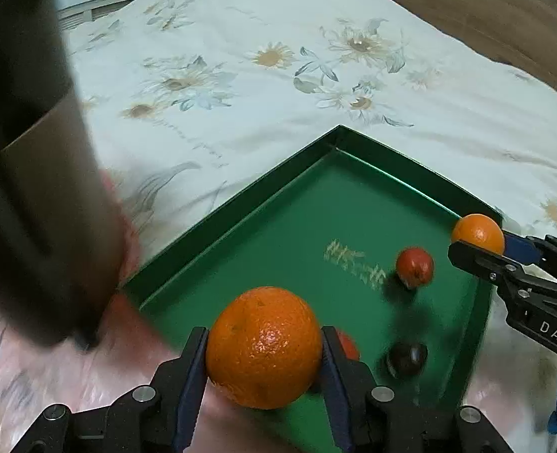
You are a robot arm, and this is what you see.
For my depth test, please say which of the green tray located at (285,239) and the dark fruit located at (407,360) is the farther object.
green tray
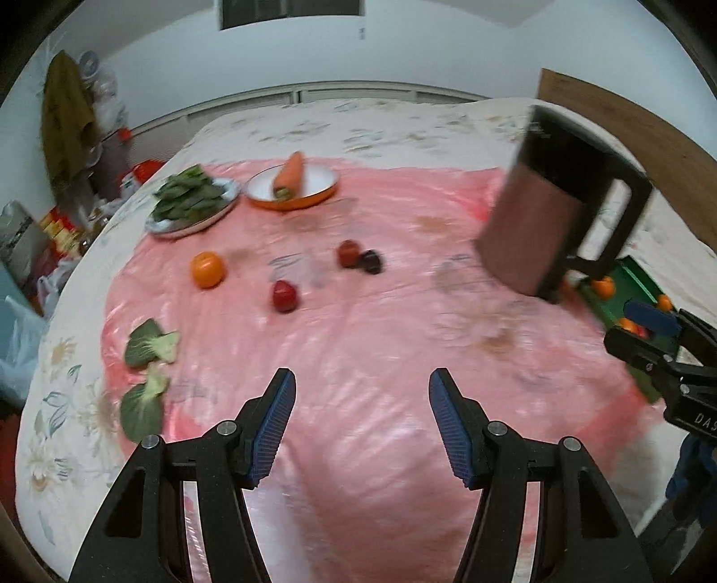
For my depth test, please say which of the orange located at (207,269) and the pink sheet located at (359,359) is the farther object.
orange
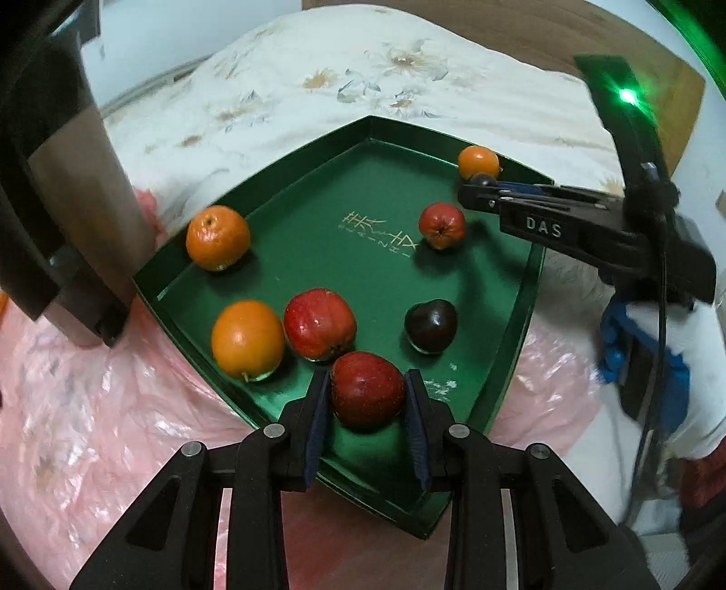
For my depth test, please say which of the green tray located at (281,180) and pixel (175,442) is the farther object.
green tray located at (281,180)
